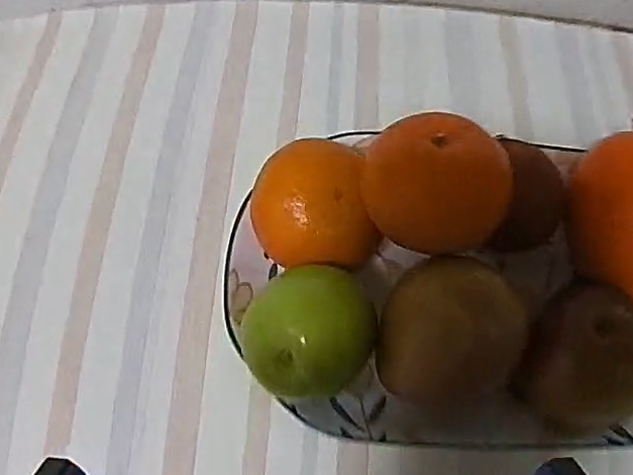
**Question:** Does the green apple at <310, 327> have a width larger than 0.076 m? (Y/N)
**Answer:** N

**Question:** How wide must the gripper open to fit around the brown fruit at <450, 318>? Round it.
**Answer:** 0.06 m

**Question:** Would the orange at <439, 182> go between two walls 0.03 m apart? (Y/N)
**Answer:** N

